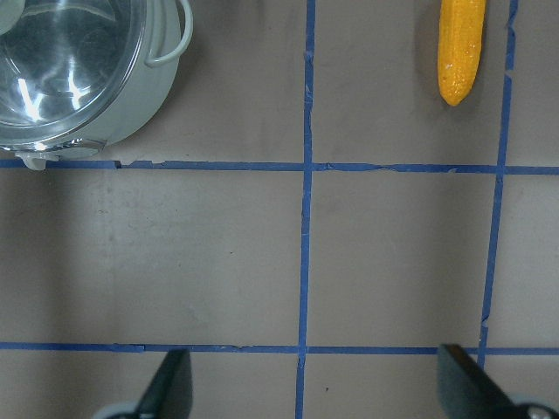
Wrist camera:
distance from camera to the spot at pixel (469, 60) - 44 cm
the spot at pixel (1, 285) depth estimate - 51 cm
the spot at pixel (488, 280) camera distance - 52 cm
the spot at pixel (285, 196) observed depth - 50 cm
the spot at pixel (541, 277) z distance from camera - 52 cm
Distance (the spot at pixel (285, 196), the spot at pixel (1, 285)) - 38 cm
